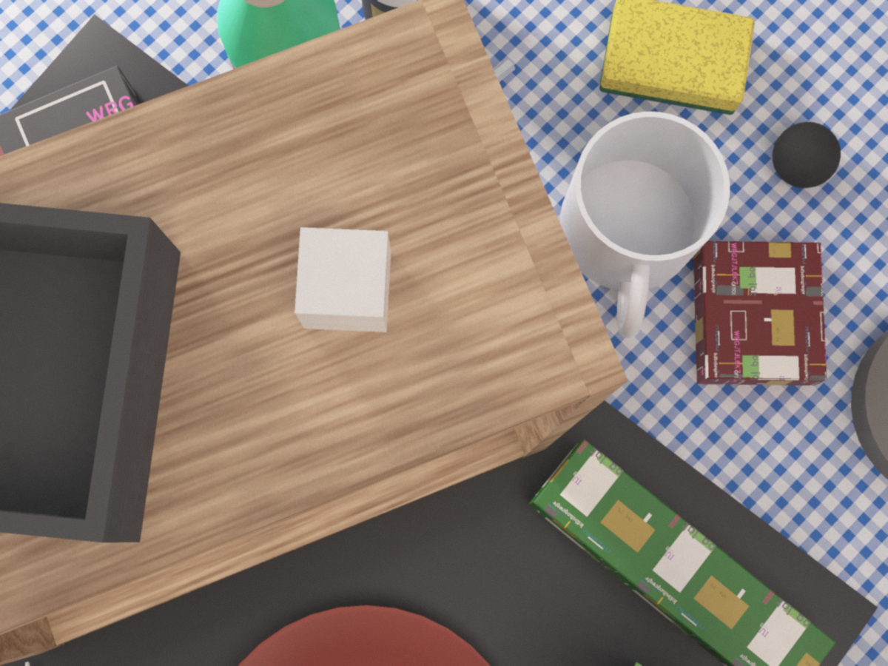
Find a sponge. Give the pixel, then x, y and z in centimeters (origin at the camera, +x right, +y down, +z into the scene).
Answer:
[677,55], at (14.2, -16.9, 71.9)

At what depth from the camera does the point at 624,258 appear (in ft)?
2.125

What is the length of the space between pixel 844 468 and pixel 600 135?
24.8 centimetres

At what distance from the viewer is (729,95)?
0.715 metres

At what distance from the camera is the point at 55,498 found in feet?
1.270

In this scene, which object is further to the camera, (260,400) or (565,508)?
(565,508)

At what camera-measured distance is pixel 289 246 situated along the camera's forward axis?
40.5 centimetres

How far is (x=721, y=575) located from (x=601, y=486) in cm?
8.1

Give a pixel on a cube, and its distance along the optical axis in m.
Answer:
[343, 280], 0.375 m

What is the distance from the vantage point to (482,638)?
0.681m

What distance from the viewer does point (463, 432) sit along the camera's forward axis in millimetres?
395

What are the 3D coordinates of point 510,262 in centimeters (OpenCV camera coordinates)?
(2.3, -2.4, 40.5)

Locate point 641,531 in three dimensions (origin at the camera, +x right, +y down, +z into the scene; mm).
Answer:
(109, 110, 652)

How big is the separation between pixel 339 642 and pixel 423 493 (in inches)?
3.78

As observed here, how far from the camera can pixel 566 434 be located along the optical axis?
0.701 meters

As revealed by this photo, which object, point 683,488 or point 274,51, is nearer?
point 274,51

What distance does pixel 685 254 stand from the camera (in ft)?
2.102

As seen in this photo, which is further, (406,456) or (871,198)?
(871,198)

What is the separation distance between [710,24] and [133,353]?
48.7 cm
